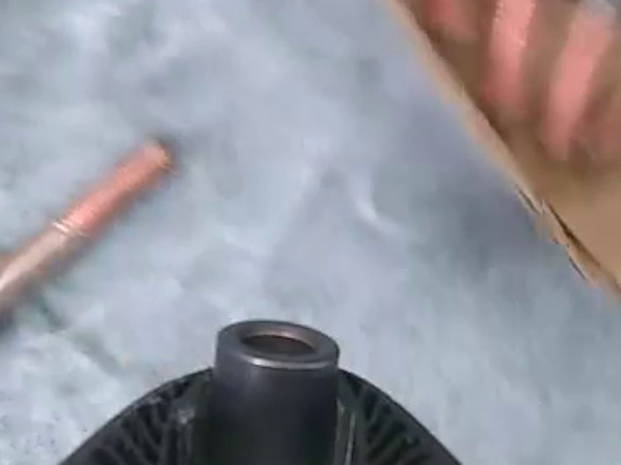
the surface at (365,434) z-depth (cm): 10.2
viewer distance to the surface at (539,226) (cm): 17.1
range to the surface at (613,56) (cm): 15.6
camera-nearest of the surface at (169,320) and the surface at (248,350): surface at (248,350)
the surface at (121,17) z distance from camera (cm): 15.7
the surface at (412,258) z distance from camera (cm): 17.3
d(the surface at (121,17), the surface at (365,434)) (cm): 10.1
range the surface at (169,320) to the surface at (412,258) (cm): 5.9
